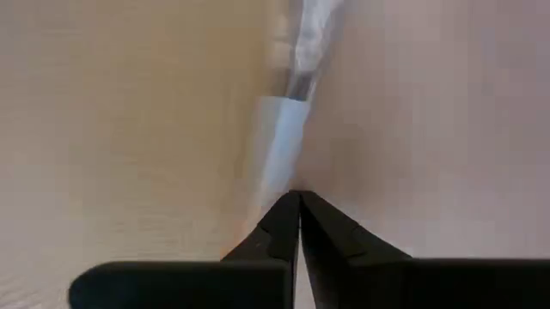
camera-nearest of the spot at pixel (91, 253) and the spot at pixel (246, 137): The spot at pixel (246, 137)
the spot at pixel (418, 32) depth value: 3.6 inches
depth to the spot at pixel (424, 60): 3.7 inches
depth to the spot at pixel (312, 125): 4.0 inches
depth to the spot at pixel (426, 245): 4.2 inches
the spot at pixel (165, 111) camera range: 4.2 inches
